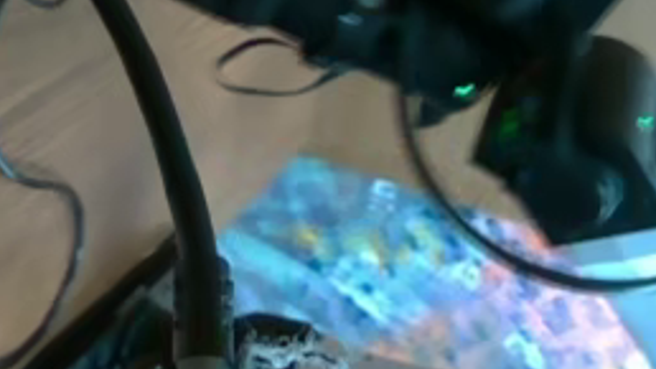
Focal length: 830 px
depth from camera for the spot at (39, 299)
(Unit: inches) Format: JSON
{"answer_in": 20.9}
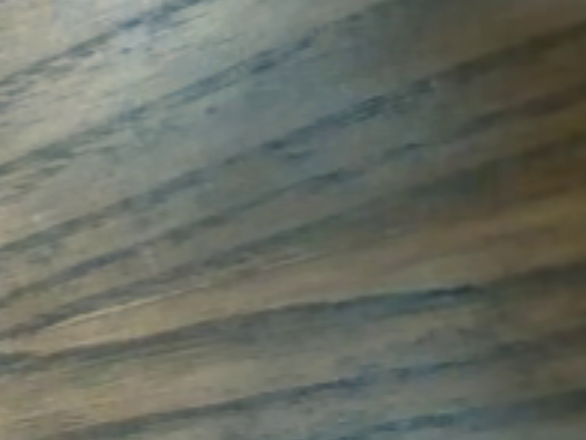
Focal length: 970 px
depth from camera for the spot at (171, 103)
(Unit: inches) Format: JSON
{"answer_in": 4.0}
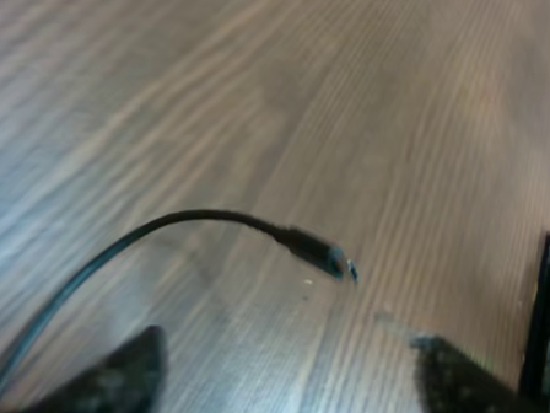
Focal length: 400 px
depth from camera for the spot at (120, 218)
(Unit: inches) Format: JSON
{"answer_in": 7.7}
